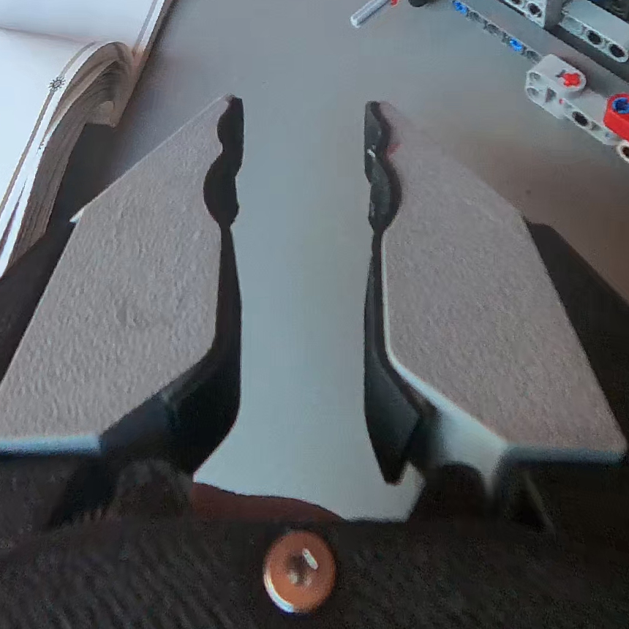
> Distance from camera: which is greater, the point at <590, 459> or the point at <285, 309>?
The point at <285, 309>, by depth.
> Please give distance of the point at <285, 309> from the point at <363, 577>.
Around 12.5 centimetres, point to point.
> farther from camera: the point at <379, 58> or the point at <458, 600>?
My answer is the point at <379, 58>.
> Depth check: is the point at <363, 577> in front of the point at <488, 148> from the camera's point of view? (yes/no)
Yes.
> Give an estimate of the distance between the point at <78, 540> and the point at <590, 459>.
It's about 5.1 centimetres.
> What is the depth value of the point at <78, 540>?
Its depth is about 5.9 centimetres.
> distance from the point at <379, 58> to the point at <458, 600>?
I'd say 17.6 centimetres.
